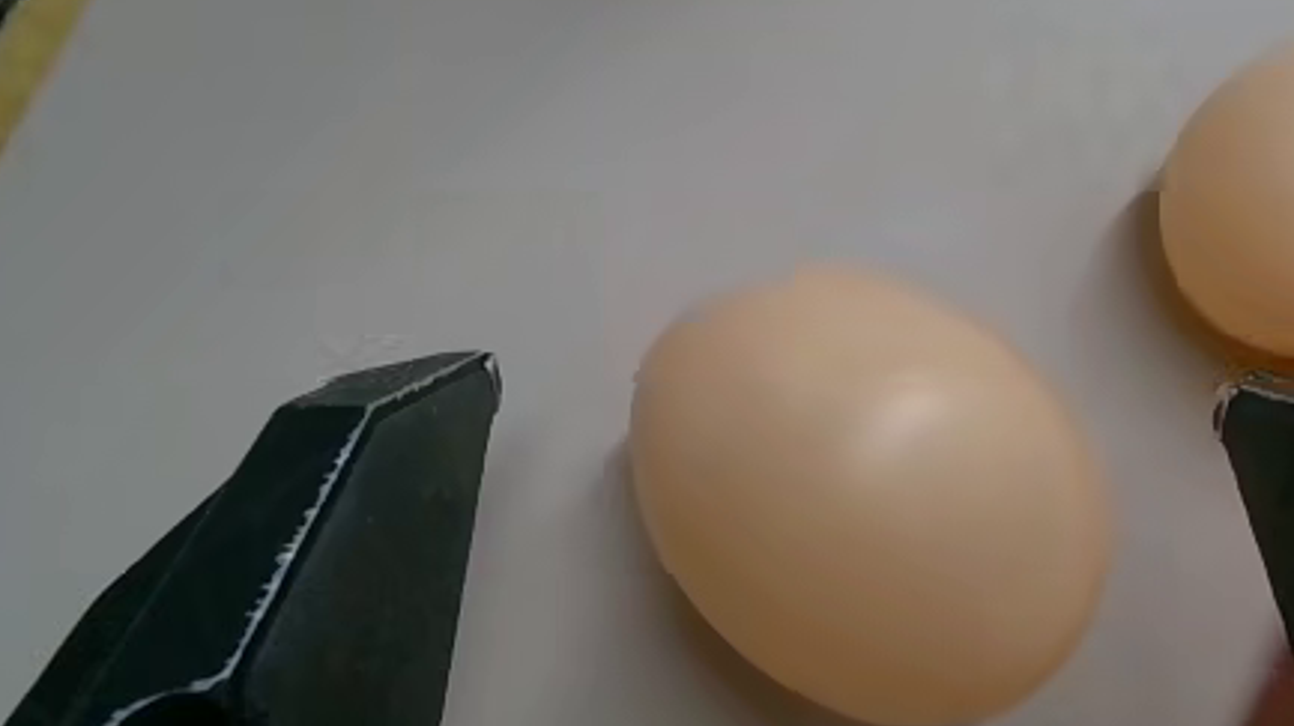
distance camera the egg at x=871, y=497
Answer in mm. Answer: 100 mm
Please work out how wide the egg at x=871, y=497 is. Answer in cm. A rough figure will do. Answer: 5 cm
